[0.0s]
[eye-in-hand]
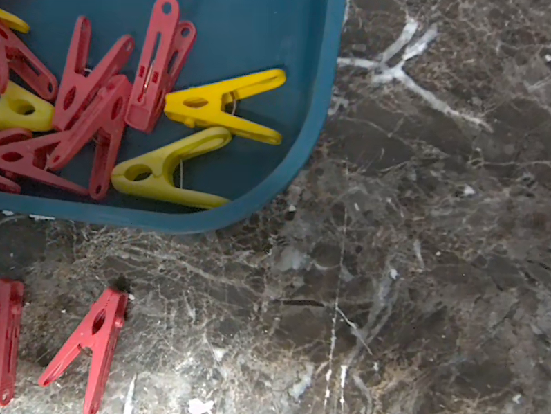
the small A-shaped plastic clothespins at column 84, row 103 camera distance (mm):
217
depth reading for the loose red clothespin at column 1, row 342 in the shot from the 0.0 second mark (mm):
201
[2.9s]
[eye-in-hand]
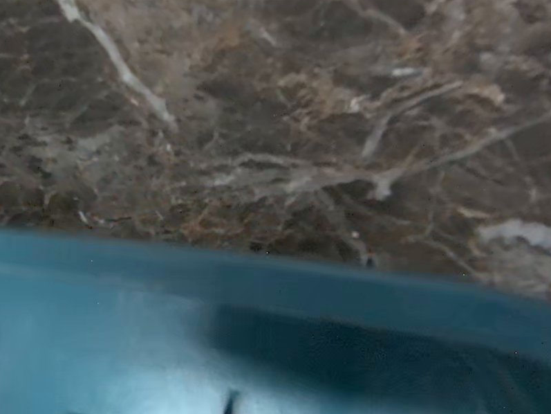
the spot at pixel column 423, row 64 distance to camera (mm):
121
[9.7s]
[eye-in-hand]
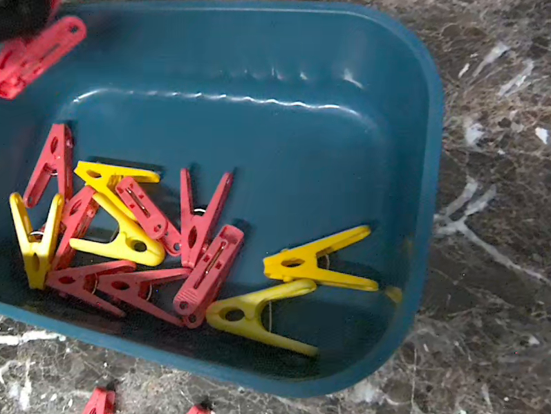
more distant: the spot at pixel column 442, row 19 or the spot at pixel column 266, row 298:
spot at pixel column 442, row 19
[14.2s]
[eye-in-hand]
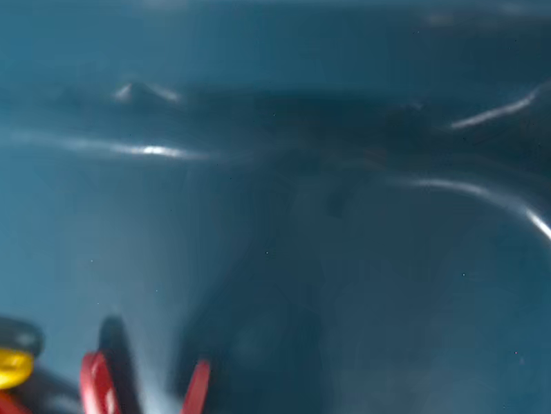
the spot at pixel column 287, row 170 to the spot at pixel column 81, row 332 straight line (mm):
64
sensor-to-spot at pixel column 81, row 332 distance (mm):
111
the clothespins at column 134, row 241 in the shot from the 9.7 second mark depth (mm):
266
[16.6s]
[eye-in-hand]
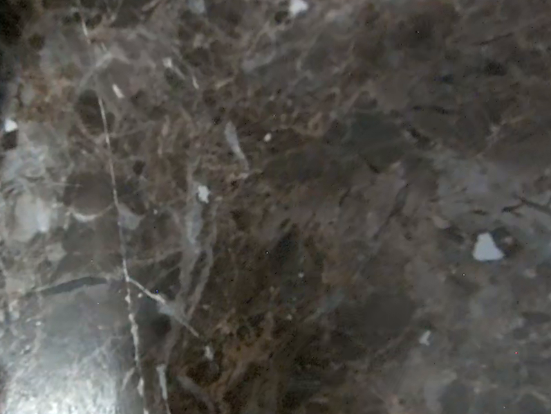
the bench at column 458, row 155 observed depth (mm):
119
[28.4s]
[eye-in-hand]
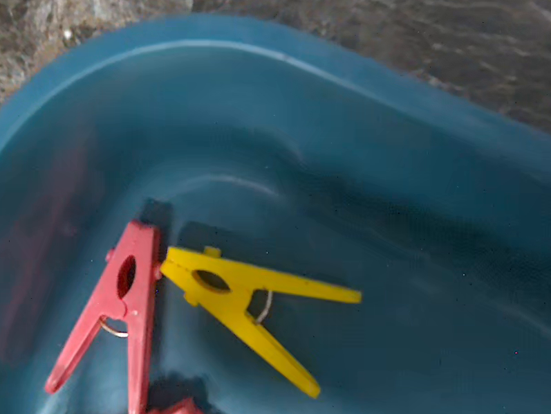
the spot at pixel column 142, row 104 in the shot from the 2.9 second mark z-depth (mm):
125
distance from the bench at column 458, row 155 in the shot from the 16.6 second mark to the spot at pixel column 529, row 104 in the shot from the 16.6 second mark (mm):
18
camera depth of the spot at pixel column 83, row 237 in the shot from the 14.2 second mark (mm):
109
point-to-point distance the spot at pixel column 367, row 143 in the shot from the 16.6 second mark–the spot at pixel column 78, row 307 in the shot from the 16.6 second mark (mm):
80
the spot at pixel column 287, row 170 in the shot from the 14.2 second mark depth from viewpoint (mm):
109
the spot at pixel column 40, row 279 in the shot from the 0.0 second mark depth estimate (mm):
217
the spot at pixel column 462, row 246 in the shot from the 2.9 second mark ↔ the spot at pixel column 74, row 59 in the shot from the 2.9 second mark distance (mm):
112
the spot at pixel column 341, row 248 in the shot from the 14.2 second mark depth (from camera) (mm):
112
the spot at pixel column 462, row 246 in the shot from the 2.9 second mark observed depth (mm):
122
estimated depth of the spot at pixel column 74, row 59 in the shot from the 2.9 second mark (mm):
126
